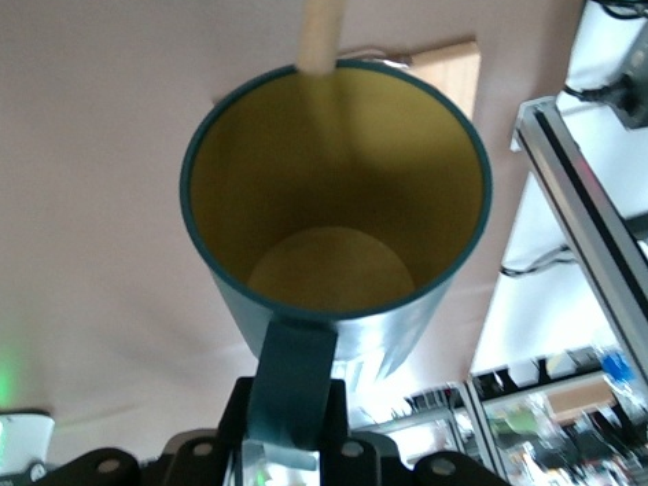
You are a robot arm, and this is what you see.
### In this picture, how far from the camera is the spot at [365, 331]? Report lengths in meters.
It's roughly 0.130 meters from the lens.

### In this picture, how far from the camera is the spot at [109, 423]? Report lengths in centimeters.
About 124.7 centimeters from the camera.

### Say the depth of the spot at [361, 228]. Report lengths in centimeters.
That's 21.3 centimeters.

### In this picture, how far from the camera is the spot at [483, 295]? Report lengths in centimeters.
Roughly 102.4 centimeters.

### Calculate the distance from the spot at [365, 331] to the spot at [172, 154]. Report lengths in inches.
Roughly 16.8 inches.

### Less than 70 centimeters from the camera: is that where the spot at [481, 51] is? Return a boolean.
True

